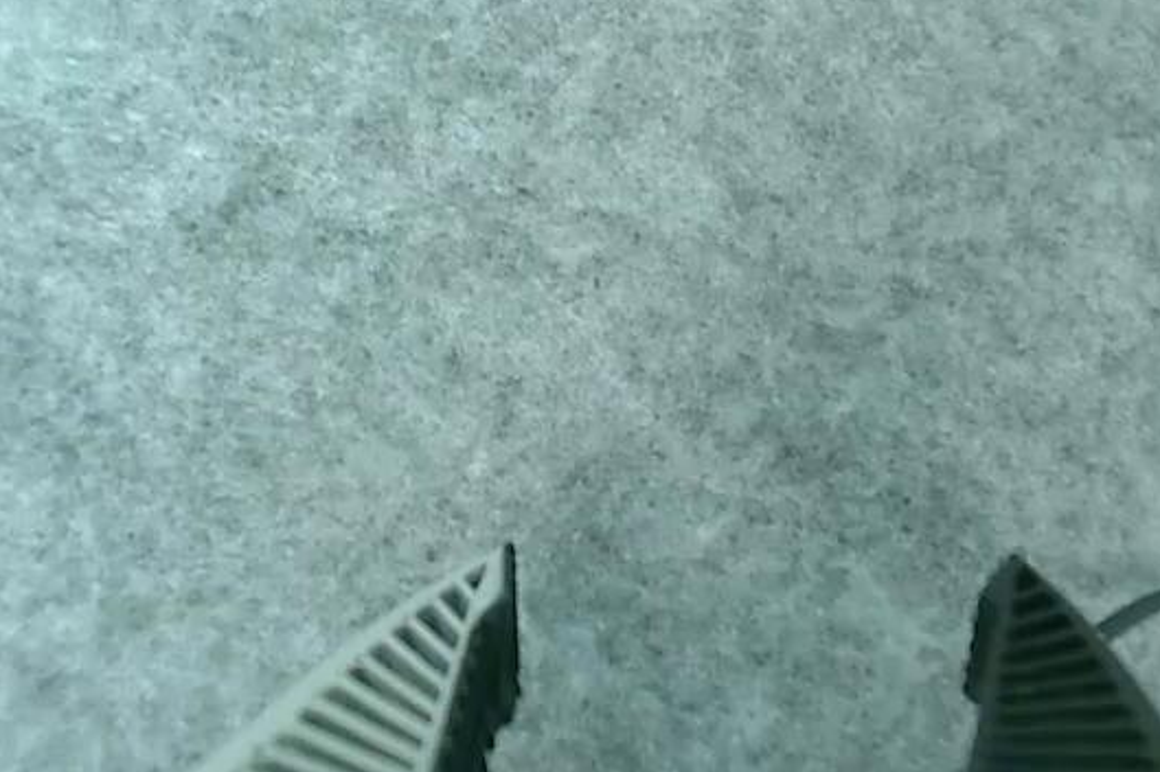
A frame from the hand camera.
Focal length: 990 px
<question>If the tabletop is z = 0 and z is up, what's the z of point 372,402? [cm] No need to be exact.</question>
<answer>0 cm</answer>
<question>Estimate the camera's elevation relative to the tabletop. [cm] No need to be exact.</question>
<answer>16 cm</answer>
